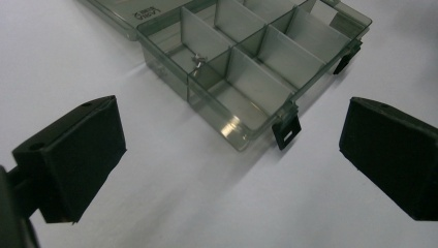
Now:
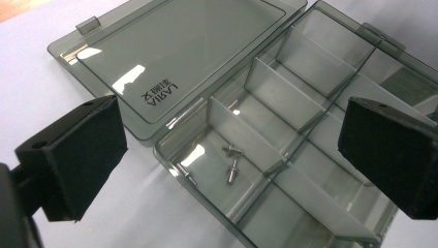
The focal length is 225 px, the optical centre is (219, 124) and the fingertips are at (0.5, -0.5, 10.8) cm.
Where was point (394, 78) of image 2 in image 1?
[333, 23]
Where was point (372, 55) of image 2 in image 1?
[315, 4]
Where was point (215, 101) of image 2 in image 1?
[185, 11]
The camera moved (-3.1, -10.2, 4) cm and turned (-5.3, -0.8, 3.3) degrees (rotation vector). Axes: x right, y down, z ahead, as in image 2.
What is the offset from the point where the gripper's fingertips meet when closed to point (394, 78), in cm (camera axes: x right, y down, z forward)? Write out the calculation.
Match in image 1: (333, 23)
Lens distortion: small
With the camera's turn undone = (333, 23) rotated by (5.3, 0.8, -3.3) degrees = (336, -11)
Parallax in y = -11 - 78 = -89 px
Pixels from centre = -11 - 124 = -135 px
Depth = (focal length * move down - pixels from centre * move ahead) / parallax = (225 * (-10.2) - (-135) * 4) / (-89) = (-2295 - (-540)) / (-89) = -1755 / (-89) = 19.7 cm
Right of the camera ≈ 15.5 cm
Down from the camera ≈ -4.1 cm
Offset = (right, down, depth) - fingertips = (15.5, -4.1, 19.7) - (0.5, -0.5, 10.8) = (15.0, -3.6, 8.9) cm
If I closed now, would that point be between the fingertips? no
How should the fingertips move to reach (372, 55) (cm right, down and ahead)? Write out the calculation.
Match in image 1: (315, 4)
Lens distortion: small
With the camera's turn undone = (315, 4) rotated by (5.3, 0.8, -3.3) degrees = (316, -31)
Parallax in y = -31 - 55 = -86 px
Pixels from centre = -31 - 124 = -155 px
Depth = (focal length * move down - pixels from centre * move ahead) / parallax = (225 * (-10.2) - (-155) * 4) / (-86) = (-2295 - (-620)) / (-86) = -1675 / (-86) = 19.5 cm
Right of the camera = (x - centre x) * depth / focal length = (372 - 219) * 19.5 / 225 = 13.3 cm
Down from the camera = (y - centre y) * depth / focal length = (55 - 124) * 19.5 / 225 = -6.0 cm
Offset = (right, down, depth) - fingertips = (13.3, -6.0, 19.5) - (0.5, -0.5, 10.8) = (12.8, -5.5, 8.7) cm
If I closed now, would that point be between the fingertips? no
